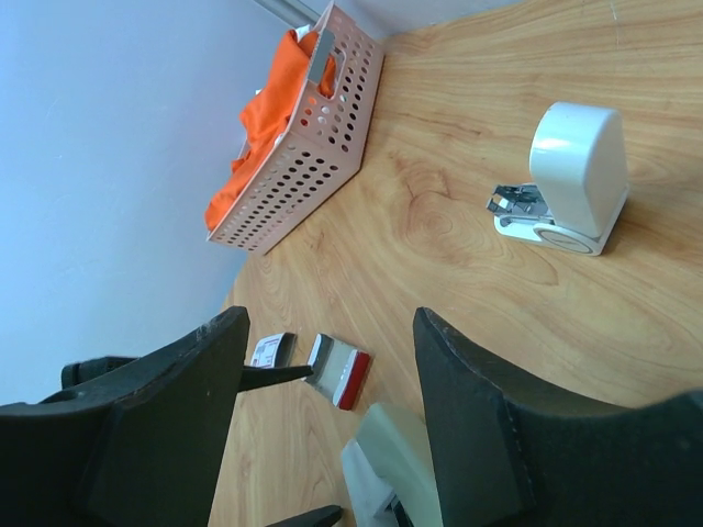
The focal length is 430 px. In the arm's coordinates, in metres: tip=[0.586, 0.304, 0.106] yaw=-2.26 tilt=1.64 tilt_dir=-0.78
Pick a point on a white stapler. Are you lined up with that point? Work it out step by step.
White stapler: at (567, 211)
Where the gripper would land, going straight down: (494, 391)
Error right in the picture ≈ 0.073 m
Error up in the picture ≈ 0.015 m
Picture right, in the arm's axes = (cos(yaw), sin(yaw)) = (cos(-2.26), sin(-2.26)) = (-0.636, -0.772)
Picture up, in the arm's axes = (-sin(yaw), cos(yaw)) = (0.772, -0.636)
Move = error right · picture right + error up · picture up = 0.073 · (-0.636, -0.772) + 0.015 · (0.772, -0.636) = (-0.035, -0.066) m
New position = tip + move = (0.586, 0.304) + (-0.035, -0.066) = (0.551, 0.238) m
Distance to move = √((-0.035)² + (-0.066)²) = 0.075 m
Lined up (within 0.02 m)? 0.075 ≥ 0.02, so no
